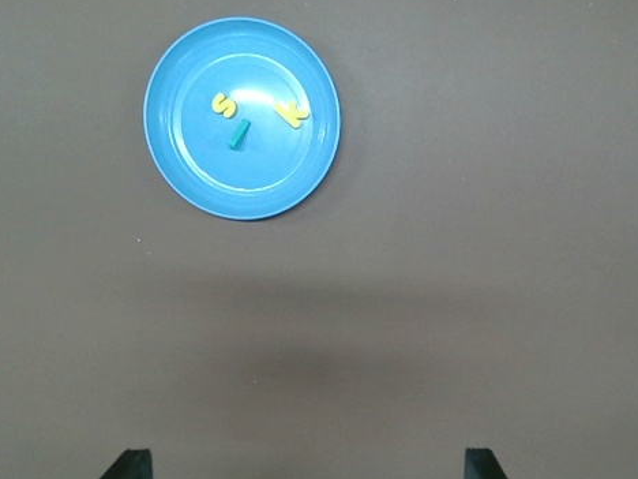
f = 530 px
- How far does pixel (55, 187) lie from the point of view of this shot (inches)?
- 22.9 in.
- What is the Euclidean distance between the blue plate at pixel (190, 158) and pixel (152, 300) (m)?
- 0.163 m.
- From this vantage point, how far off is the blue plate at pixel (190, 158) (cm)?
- 56.2 cm.
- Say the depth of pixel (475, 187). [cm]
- 55.5 cm.
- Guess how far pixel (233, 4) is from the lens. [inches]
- 21.5 in.
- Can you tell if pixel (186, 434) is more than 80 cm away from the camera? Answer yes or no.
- No.
